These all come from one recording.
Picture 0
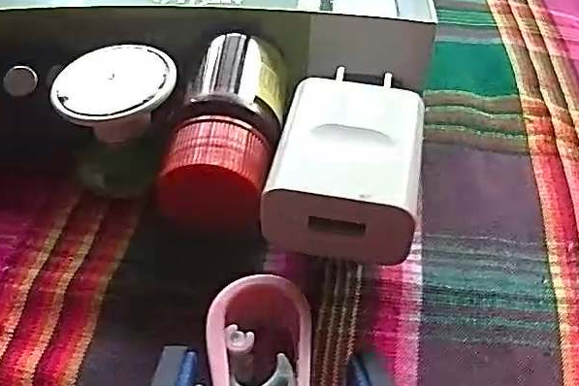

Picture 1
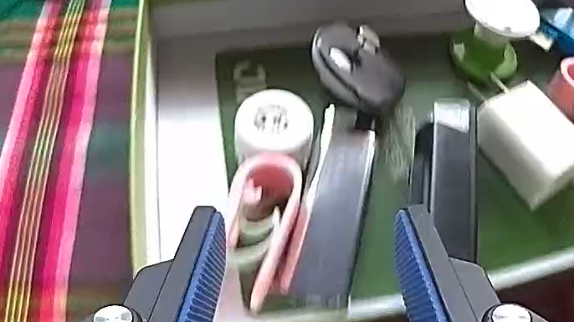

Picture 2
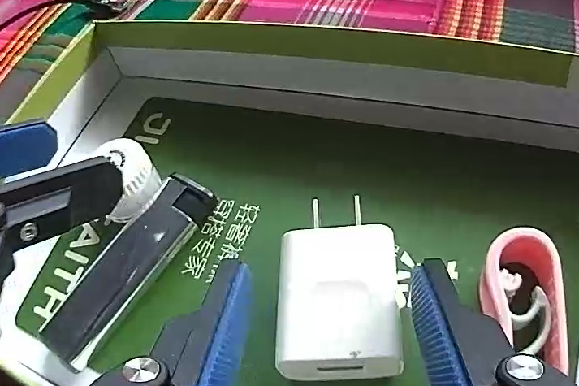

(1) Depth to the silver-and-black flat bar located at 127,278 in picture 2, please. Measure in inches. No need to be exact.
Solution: 6
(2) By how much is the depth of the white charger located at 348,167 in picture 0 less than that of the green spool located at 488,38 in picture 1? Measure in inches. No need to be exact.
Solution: 3
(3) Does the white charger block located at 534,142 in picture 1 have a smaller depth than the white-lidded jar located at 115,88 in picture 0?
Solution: No.
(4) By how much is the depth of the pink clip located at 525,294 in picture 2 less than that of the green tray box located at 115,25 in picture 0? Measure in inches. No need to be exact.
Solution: 2
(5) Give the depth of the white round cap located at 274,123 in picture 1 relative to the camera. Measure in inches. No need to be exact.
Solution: 7
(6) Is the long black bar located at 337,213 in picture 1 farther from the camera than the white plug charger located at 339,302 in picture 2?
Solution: Yes.
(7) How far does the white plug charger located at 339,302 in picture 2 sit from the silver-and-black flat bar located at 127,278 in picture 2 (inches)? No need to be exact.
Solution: 3
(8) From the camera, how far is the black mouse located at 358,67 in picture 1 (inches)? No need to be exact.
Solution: 8
